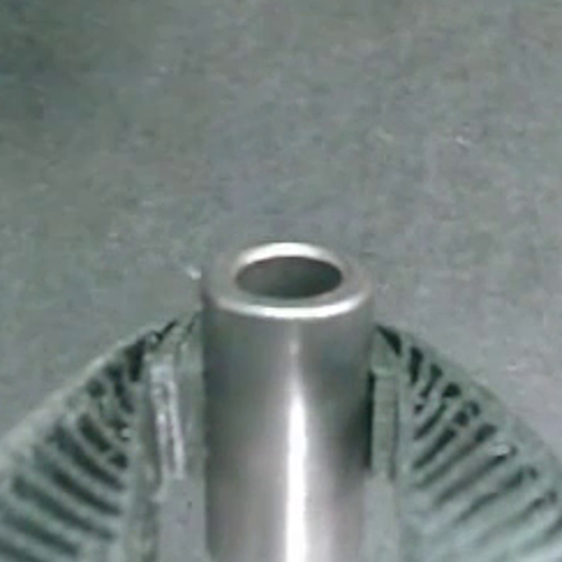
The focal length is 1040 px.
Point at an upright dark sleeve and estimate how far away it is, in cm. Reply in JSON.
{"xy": [283, 405], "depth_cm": 11.9}
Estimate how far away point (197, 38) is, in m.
0.198
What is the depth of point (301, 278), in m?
0.132
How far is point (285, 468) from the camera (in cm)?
12.2
